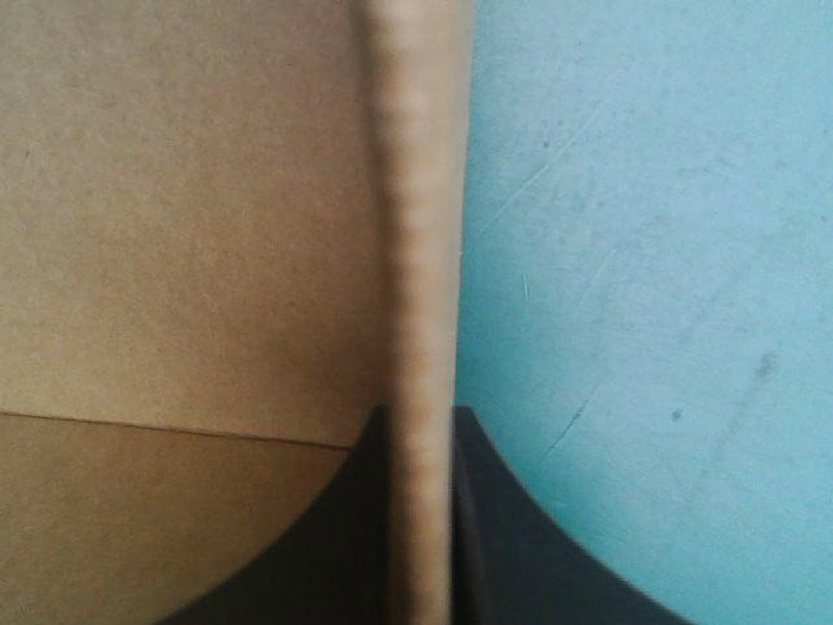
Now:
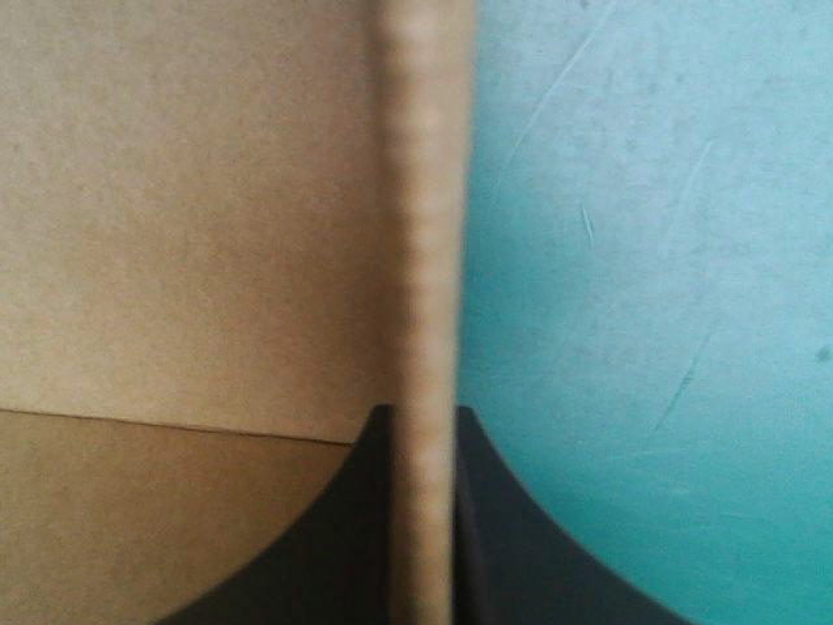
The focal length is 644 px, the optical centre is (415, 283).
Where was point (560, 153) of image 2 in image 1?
[515, 236]
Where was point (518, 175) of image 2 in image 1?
[484, 245]
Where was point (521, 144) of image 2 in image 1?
[490, 225]
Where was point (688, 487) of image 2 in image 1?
[568, 500]
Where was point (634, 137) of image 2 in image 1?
[565, 236]
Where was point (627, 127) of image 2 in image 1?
[561, 228]
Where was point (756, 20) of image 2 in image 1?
[654, 177]
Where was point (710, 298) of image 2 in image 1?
[602, 358]
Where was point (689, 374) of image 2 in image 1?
[580, 411]
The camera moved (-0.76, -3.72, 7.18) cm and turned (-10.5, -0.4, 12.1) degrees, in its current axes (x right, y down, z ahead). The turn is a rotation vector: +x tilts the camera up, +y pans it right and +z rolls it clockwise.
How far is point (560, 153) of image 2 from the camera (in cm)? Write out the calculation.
Match in image 1: (515, 236)
Lens distortion: small
Without the rotation = (515, 236) rotated by (10.5, 0.4, -12.1) degrees = (498, 94)
Parallax in x = 498 - 560 = -62 px
Pixels from centre = 498 - 415 = 83 px
Depth = (focal length × move right - pixels from centre × move ahead) / parallax = (644 × (-0.76) - 83 × 7.18) / (-62) = (-489.44 - 595.94) / (-62) = -1085.38 / (-62) = 17.5 cm
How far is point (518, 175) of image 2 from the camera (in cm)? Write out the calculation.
Match in image 1: (484, 245)
Lens distortion: small
Without the rotation = (484, 245) rotated by (10.5, 0.4, -12.1) degrees = (468, 110)
Parallax in y = 110 - 175 = -65 px
Pixels from centre = 110 - 283 = -173 px
Depth = (focal length × move down - pixels from centre × move ahead) / parallax = (644 × (-3.72) - (-173) × 7.18) / (-65) = (-2395.68 - (-1242.14)) / (-65) = -1153.54 / (-65) = 17.7 cm
